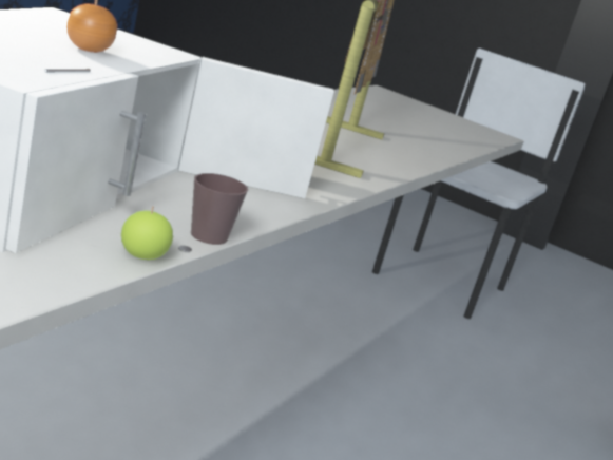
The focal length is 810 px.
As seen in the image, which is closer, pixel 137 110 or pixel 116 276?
pixel 116 276

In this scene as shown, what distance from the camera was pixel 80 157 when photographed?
104.7 cm

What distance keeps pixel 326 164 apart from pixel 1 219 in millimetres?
788

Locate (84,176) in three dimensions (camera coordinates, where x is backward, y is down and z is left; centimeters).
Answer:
(-107.4, -7.1, 29.3)

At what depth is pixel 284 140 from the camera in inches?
54.60

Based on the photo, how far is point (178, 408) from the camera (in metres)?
1.959

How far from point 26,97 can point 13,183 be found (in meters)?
0.105

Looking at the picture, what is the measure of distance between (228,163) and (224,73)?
0.510 feet

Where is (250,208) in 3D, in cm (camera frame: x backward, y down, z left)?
(-132.6, -3.5, 9.2)

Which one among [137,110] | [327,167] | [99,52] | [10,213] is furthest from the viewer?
[327,167]

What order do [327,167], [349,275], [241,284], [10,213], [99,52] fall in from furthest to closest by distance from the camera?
1. [349,275]
2. [241,284]
3. [327,167]
4. [99,52]
5. [10,213]

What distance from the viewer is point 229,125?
1371 mm

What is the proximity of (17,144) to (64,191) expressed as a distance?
0.394ft

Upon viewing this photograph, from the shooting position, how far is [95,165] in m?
1.090

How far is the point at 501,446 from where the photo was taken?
2.160 metres

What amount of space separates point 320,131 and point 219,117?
172mm

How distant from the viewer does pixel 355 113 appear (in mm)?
1965

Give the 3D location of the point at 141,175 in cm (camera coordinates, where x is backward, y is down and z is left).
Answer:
(-131.4, -8.8, 26.7)

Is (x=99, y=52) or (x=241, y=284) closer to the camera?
(x=99, y=52)

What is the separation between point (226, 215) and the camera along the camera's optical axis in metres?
1.137

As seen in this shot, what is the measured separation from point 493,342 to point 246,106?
1.662 metres

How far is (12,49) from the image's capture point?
1.074 m

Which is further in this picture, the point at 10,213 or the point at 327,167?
the point at 327,167
